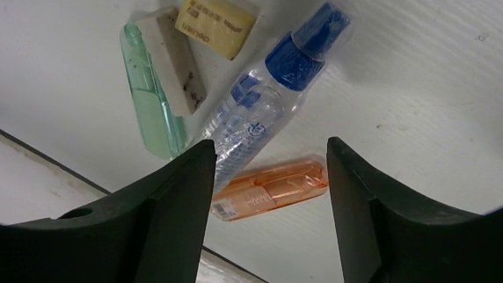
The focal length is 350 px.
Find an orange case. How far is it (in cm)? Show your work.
Pixel: (273, 188)
Endpoints: (262, 168), (274, 209)
Size in pixels = √((274 - 262)² + (209 - 168)²) = 43 px
Real size ≈ 2.7 cm
Distance from the camera = focal length × real size / size in pixels = 350 × 2.7 / 43 = 22.0 cm
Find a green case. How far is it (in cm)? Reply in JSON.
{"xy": [154, 106], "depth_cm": 19.6}
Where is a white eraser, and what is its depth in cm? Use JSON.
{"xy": [176, 60], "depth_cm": 17.3}
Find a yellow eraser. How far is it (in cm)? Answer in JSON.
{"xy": [214, 22], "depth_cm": 16.1}
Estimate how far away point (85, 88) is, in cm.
22.0
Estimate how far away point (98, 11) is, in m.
0.188
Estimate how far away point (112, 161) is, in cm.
25.2
